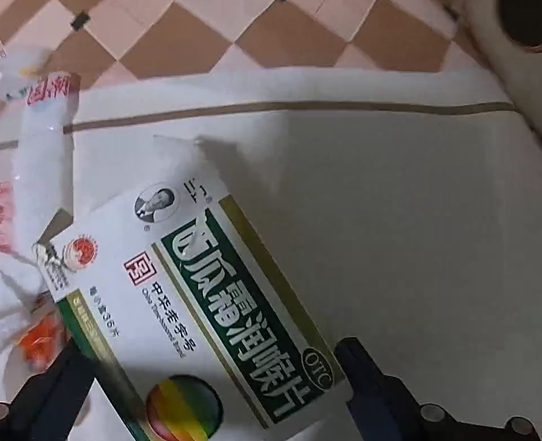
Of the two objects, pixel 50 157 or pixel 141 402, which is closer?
pixel 141 402

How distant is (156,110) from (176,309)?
0.077m

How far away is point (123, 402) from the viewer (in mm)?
80

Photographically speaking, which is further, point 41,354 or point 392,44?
point 392,44

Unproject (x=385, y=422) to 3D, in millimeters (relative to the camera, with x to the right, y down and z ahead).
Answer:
(29, 47, 71)

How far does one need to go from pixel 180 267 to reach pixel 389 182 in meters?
0.076

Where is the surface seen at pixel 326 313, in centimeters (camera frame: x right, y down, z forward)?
(1.8, 2.9, 10.8)

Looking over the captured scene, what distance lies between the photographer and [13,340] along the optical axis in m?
0.100

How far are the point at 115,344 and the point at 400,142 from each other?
117 mm

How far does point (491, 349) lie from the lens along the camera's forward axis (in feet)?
0.348

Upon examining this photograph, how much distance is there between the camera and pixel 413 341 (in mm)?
106

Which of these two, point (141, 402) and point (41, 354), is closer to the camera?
point (141, 402)

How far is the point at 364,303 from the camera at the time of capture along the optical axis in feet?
0.357

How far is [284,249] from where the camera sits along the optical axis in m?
0.112

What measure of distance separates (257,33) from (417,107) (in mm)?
72

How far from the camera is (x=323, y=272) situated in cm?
11.1

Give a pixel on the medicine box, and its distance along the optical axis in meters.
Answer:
(194,310), 0.088 meters

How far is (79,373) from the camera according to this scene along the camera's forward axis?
0.080m
